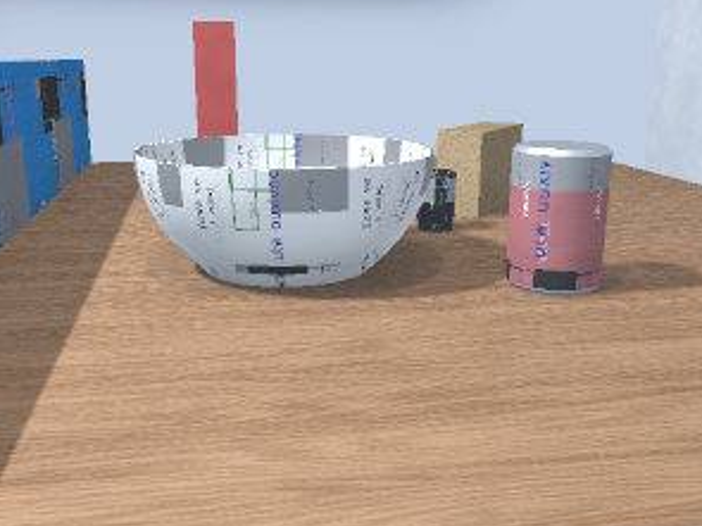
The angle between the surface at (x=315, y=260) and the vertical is 39°.
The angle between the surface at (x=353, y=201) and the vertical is 14°.
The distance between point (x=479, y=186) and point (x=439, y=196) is 9.0 centimeters.
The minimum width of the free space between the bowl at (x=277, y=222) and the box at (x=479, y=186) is 14.2 centimeters.
